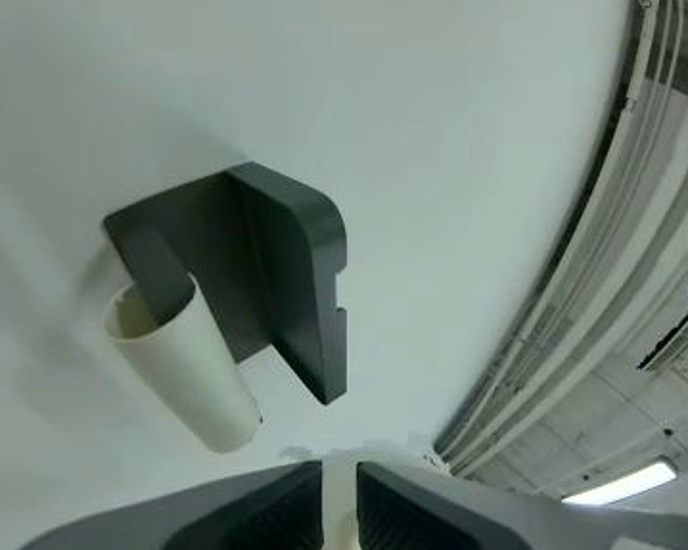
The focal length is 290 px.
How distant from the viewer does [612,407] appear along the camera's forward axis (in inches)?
65.94

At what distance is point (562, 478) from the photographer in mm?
2182

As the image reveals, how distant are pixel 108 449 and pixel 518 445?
383.7 centimetres

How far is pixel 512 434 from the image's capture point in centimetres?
219.1

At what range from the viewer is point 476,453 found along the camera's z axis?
2.825 metres

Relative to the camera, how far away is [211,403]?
5.27 inches

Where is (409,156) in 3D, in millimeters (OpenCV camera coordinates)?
(71, -134, 315)

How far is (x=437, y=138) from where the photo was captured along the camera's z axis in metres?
0.333

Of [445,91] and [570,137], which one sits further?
[570,137]

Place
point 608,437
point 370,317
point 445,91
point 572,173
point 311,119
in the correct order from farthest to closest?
point 608,437 > point 572,173 > point 370,317 > point 445,91 > point 311,119

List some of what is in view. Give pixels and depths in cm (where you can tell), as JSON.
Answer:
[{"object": "cream cardboard tube", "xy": [186, 368], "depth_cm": 12.0}, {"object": "dark-grey wall holder", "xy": [263, 267]}]

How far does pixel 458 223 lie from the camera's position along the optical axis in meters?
0.477

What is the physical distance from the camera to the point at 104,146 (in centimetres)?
13.7

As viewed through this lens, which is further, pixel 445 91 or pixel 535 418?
pixel 535 418

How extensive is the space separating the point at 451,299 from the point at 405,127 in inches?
17.86

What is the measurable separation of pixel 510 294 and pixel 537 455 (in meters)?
2.759

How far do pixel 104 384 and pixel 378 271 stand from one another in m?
0.329

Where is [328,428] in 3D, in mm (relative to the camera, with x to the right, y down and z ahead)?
(-34, 321, 551)
